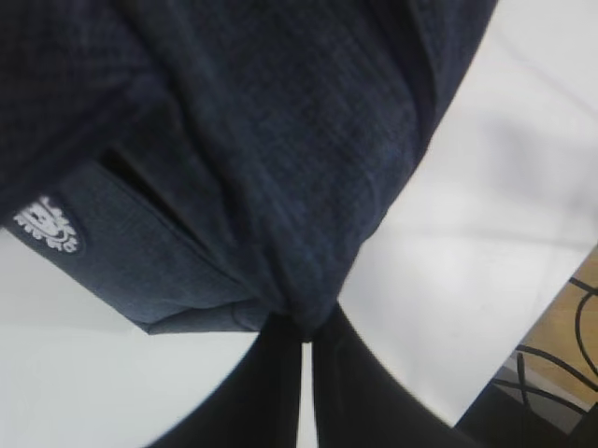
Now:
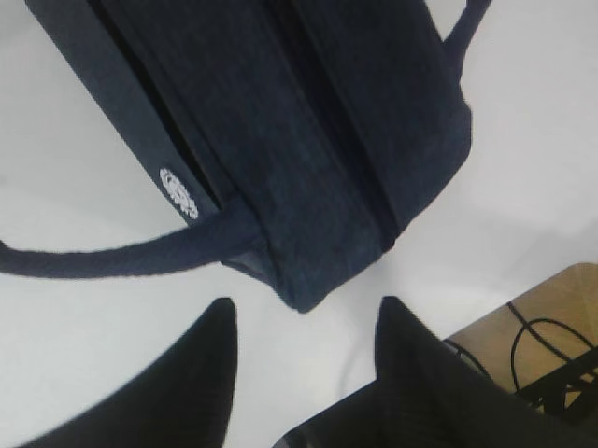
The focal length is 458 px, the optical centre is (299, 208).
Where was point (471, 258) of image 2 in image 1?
[516, 219]
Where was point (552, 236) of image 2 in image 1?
out of view
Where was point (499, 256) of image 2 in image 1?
[548, 207]
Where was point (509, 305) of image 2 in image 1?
[575, 275]
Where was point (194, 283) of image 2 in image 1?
[143, 366]
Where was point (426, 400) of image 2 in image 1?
on the gripper
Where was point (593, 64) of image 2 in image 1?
out of view
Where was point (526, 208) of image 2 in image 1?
[557, 139]
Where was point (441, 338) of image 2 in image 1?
[518, 340]
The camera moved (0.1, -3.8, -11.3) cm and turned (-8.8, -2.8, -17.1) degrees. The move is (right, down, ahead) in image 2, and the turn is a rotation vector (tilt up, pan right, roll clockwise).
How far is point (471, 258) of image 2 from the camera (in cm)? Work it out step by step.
Same point in image 1: (516, 219)
Lens distortion: small
With the camera's turn undone = (516, 219) rotated by (8.8, 2.8, 17.1) degrees = (540, 217)
Disparity in x = 540 - 471 = 69 px
Pixels from centre = 540 - 299 = 241 px
Depth = (focal length * move right - pixels from centre * move ahead) / disparity = (458 * 0.1 - 241 * (-11.3)) / 69 = (45.8 - (-2723.3)) / 69 = 2769.1 / 69 = 40.1 cm
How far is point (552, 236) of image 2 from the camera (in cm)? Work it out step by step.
Same point in image 1: out of view, so can't triangulate
Estimated depth: about 42.8 cm
